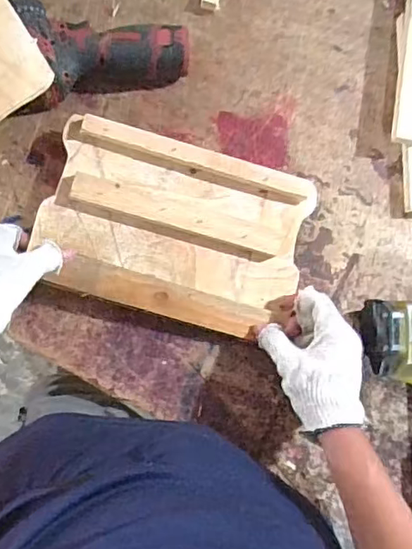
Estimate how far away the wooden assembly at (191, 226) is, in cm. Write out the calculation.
Edges: (40, 203), (299, 277)
Physical size: about 28.6 cm
Apparent size = sqrt((299 - 40)^2 + (277 - 203)^2) = 269 px
Focal length: about 540 px
Depth = focal length * physical size / apparent size = 540 * 28.6 / 269 = 57.4 cm
